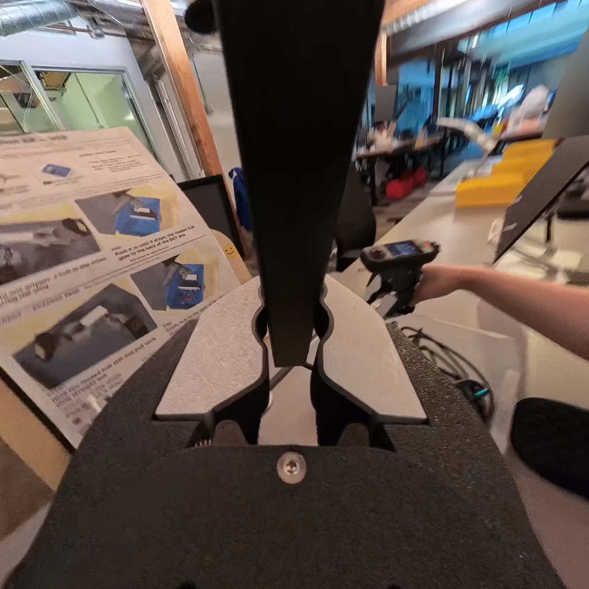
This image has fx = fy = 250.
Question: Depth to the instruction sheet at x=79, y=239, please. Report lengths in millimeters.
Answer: The instruction sheet at x=79, y=239 sits about 308mm away.

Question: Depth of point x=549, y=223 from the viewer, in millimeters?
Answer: The camera is 979mm from point x=549, y=223.

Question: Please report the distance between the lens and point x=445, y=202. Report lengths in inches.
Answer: Point x=445, y=202 sits about 59.0in away.

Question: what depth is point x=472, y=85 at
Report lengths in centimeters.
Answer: About 497.7cm.

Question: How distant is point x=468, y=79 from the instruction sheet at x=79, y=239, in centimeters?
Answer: It comes to 733.1cm.

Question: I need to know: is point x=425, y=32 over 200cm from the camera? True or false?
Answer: true

